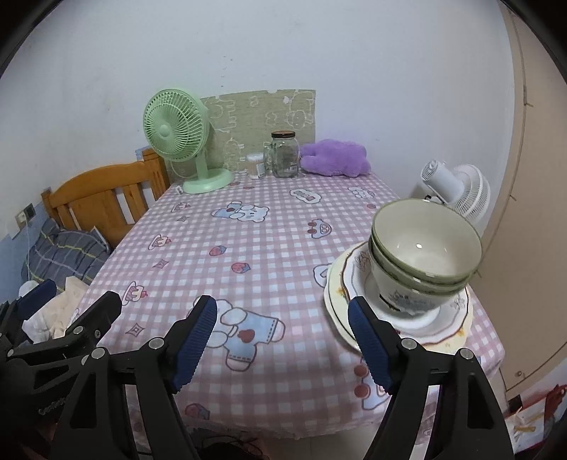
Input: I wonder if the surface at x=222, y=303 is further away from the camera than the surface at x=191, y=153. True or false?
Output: false
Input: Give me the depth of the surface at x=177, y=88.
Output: 39.0 cm
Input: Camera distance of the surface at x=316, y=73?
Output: 53.8 cm
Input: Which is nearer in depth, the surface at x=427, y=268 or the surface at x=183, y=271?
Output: the surface at x=427, y=268
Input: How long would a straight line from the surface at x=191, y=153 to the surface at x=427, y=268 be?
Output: 58.0 cm
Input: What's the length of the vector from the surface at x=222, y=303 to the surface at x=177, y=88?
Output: 50.4 cm
